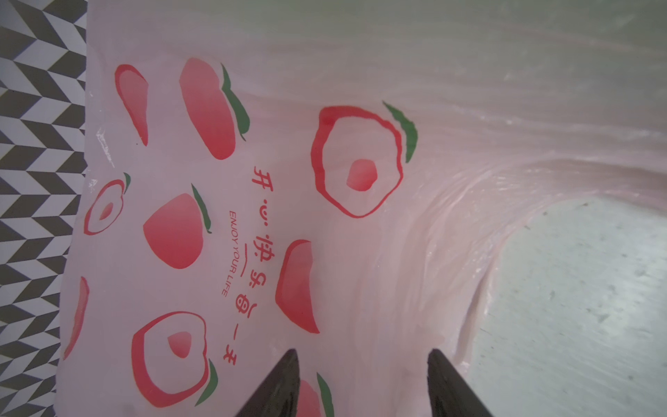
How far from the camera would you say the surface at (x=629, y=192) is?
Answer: Estimated at 98 millimeters.
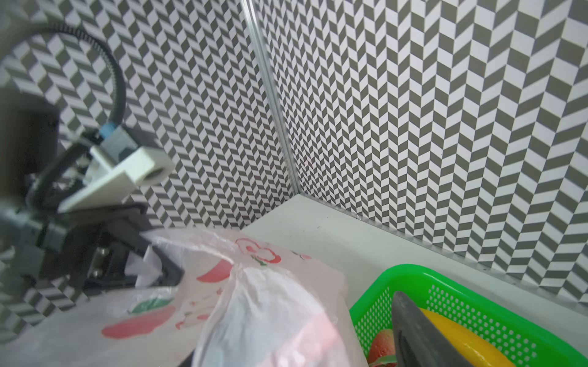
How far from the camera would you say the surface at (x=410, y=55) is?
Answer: Estimated at 395 millimeters.
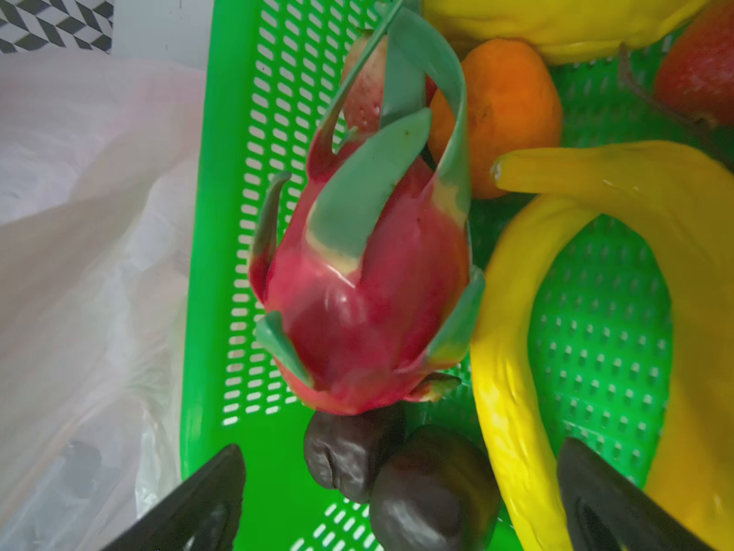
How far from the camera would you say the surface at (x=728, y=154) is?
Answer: Estimated at 109 millimeters.
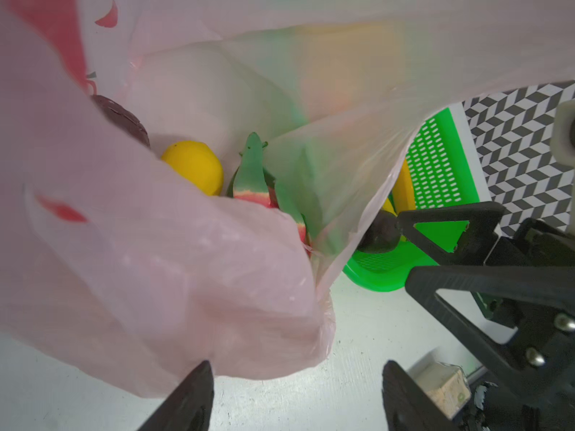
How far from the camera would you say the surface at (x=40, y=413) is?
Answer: Estimated at 179 millimeters.
